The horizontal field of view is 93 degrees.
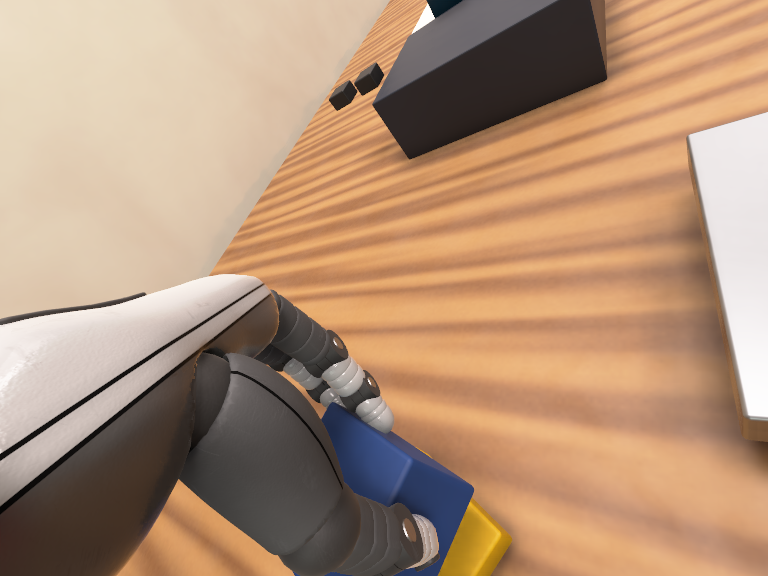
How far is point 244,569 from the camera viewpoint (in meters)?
0.275

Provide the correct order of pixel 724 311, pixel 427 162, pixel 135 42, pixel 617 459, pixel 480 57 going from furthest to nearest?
pixel 135 42 → pixel 427 162 → pixel 480 57 → pixel 617 459 → pixel 724 311

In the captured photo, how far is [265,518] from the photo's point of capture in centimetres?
7.9

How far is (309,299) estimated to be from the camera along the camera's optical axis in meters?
0.448

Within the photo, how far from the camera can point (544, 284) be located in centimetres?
26.7

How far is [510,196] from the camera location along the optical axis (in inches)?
13.55

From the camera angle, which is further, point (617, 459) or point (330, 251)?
point (330, 251)

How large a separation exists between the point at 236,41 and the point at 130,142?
1.326 feet

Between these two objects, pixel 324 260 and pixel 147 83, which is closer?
pixel 324 260

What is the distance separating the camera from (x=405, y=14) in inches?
42.27

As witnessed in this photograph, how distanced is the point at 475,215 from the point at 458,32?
23.3 centimetres

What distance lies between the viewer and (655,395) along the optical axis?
190mm

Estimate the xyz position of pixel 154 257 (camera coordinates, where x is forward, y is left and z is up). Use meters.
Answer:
(0.702, 0.440, 0.059)

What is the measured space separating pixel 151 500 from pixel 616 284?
26.0cm

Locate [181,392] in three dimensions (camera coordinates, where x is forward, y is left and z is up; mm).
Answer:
(67, 37, -19)

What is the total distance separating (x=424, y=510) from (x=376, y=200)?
411 mm

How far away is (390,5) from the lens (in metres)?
1.305

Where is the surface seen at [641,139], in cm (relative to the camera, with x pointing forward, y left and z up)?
(29.3, -20.6, 11.9)

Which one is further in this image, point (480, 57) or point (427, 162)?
point (427, 162)

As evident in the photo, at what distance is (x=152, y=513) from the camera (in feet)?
0.199

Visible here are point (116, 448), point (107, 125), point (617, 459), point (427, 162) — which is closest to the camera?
point (116, 448)

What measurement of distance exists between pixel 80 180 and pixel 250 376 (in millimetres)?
760
